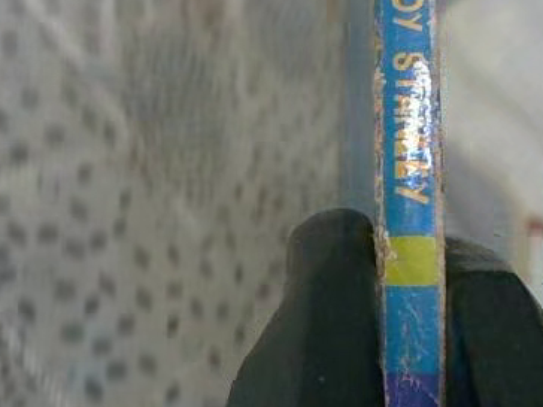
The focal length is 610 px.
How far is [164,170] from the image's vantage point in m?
0.295

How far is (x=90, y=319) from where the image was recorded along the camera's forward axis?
0.781 feet

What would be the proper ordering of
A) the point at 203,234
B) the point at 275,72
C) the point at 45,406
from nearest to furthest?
the point at 45,406
the point at 203,234
the point at 275,72

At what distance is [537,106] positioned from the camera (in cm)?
30.8

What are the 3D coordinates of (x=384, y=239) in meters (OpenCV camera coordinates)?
(0.013, 0.004, 0.071)

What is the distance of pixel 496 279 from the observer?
73 millimetres

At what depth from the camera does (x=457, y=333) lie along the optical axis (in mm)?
65

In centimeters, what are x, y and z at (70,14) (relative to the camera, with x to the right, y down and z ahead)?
(-9.5, -9.1, 30.9)

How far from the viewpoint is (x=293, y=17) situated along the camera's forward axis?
1.436ft

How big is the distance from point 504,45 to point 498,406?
0.315 metres

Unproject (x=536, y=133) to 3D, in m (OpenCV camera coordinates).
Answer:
(0.138, -0.037, 0.300)

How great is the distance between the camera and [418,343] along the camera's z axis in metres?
0.065

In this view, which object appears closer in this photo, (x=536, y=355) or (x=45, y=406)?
(x=536, y=355)

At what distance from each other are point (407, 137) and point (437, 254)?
0.016 meters

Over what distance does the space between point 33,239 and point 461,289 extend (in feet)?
0.665

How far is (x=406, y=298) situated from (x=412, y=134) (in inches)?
0.83

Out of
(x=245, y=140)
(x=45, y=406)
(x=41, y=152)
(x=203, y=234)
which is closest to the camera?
(x=45, y=406)

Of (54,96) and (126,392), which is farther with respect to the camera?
(54,96)

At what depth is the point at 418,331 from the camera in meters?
0.066

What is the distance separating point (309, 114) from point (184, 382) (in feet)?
0.664

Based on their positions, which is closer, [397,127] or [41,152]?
[397,127]

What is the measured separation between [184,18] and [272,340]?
321 millimetres

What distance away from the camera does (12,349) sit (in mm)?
218
